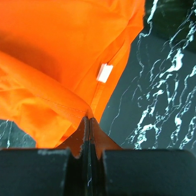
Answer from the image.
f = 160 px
> How far away from the viewer does the white neck label near column 104, row 72 sit? Round it.
Approximately 24 cm
> How far away from the viewer does the spot at pixel column 125, row 69 sit? Round it.
Approximately 27 cm
> How far away from the viewer does the spot at pixel column 76, row 133 sit? Round it.
Approximately 10 cm
> How far away from the viewer does the spot at pixel column 23, row 18 sit? Round it.
Approximately 18 cm
> How far away from the viewer does the spot at pixel column 10, row 31 sit? Round it.
Approximately 18 cm
